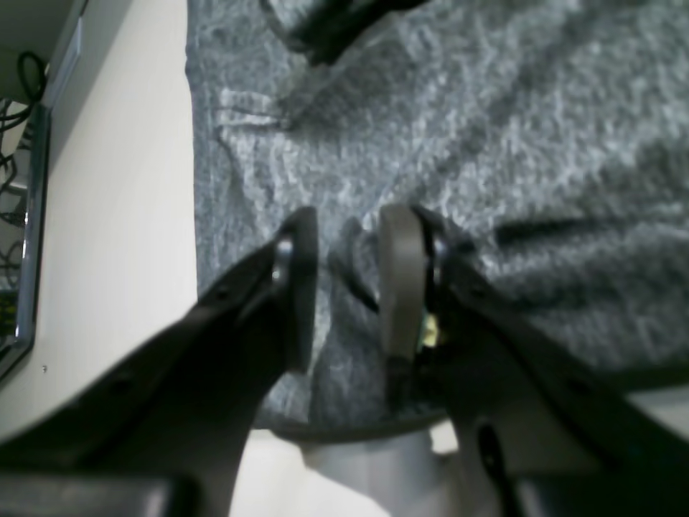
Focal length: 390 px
Tell me the distance between the camera and point x=104, y=441. In cm, please. Roughly is fine. 5 cm.
From the camera, how far is point x=591, y=428 (cm)? Roughly is fine. It's about 5 cm away.
For this image, determine the depth of point x=558, y=420. In cm, please. Roughly is fine. Approximately 5 cm.
Give the depth of point x=613, y=432 relative to the camera. In cm, please. Roughly is fine. Approximately 5 cm.
the depth at point x=136, y=393 (cm)? Roughly is fine. Looks like 6 cm.
So is point x=678, y=457 further from the camera than 3 cm, would you say? True or false? True
Quick one: depth of point x=631, y=421 (cm)? Roughly is fine. 5 cm.
How far is point x=104, y=441 located from point x=591, y=428 (cm)? Roughly is fine. I get 6 cm.
